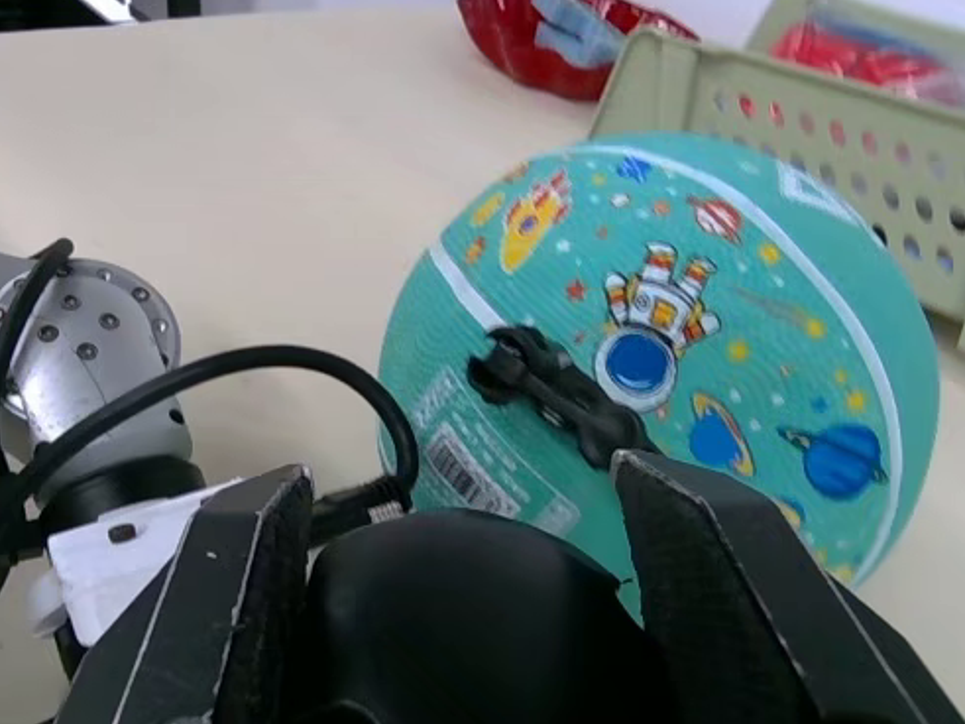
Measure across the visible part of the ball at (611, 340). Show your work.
Actual span ≈ 15.8 cm
Edges: (426, 250), (919, 490)
Span in the image = √((919 - 426)² + (490 - 250)²) = 548 px
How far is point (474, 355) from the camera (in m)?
0.20
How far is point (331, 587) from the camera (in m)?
0.08
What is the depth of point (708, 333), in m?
0.19
